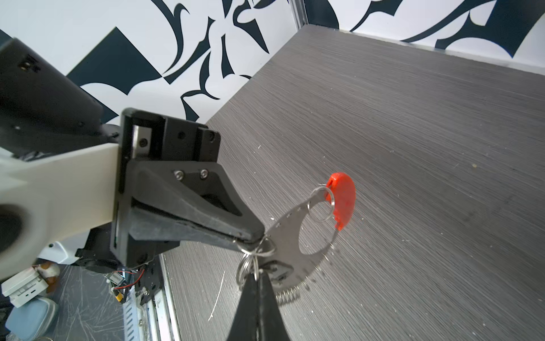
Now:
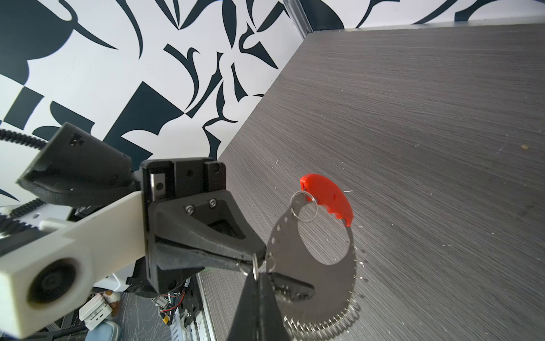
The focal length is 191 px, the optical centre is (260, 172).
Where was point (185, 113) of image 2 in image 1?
[163, 77]
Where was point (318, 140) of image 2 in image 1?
[302, 132]
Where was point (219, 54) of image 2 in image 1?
[210, 20]
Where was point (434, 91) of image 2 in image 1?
[411, 106]
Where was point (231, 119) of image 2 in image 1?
[213, 95]
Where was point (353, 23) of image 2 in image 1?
[348, 26]
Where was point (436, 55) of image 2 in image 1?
[417, 73]
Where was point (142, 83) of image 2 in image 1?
[115, 29]
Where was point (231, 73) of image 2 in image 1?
[220, 44]
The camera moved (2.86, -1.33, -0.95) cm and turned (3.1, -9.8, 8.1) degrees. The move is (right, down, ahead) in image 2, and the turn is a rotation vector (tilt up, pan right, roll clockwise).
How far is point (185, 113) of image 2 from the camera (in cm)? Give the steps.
In image 1: (163, 77)
Lens distortion: small, but non-square pixels can throw off triangulation
Depth by eye ≈ 62.9 cm
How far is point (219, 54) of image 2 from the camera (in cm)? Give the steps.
In image 1: (210, 20)
Lens distortion: small, but non-square pixels can throw off triangulation
Depth by eye ≈ 59.6 cm
